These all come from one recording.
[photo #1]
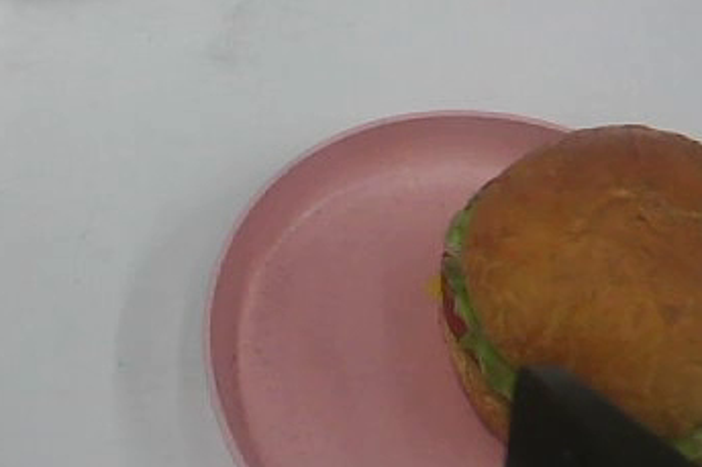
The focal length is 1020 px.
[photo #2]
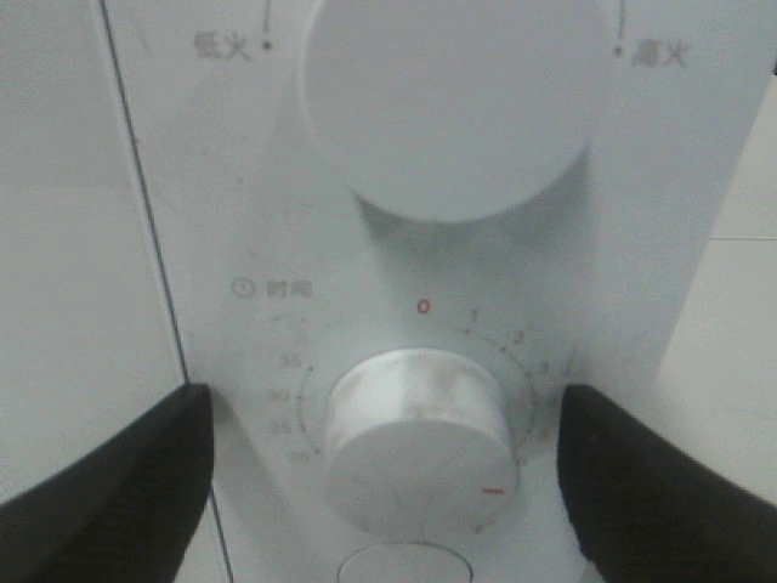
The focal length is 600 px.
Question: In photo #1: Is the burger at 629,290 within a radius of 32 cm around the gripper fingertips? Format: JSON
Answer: {"answer": true}

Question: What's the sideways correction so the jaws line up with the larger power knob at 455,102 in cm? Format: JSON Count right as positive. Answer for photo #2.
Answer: {"right_cm": 0.7}

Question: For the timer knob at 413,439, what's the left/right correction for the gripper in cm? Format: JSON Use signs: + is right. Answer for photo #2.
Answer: {"right_cm": 0.4}

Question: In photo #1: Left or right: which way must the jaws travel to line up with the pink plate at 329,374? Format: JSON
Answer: {"answer": "right"}

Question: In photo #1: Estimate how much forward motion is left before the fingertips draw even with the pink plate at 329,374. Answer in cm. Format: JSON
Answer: {"answer_cm": 23.3}

